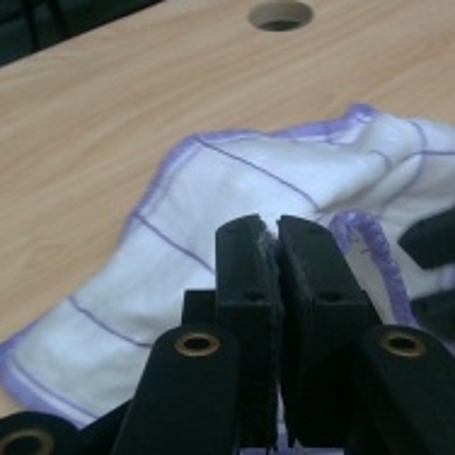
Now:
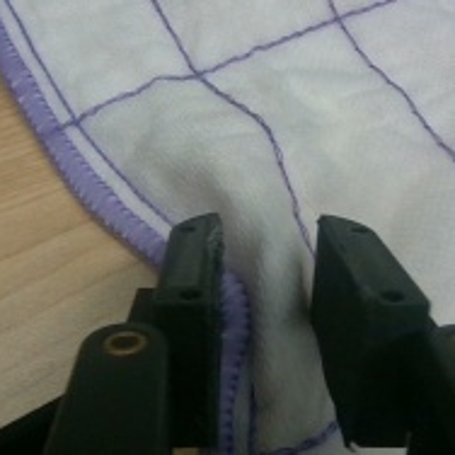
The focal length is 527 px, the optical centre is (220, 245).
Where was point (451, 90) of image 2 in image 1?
hidden
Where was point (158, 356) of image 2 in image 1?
on the gripper
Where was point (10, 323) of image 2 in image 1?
out of view
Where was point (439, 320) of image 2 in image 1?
on the gripper
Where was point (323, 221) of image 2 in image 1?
on the gripper
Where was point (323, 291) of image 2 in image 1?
on the gripper
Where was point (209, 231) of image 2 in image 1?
on the gripper
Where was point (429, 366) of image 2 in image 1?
on the gripper
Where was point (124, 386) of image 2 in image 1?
on the gripper
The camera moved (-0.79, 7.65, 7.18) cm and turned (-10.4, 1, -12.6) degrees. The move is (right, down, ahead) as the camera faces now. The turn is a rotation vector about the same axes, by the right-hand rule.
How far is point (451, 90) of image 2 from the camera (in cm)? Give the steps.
Same point in image 1: hidden, so can't triangulate
Depth by eye ≈ 14.6 cm
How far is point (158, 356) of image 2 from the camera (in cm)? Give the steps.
Same point in image 1: it moves with the camera, so can't triangulate
Depth by eye ≈ 6.8 cm
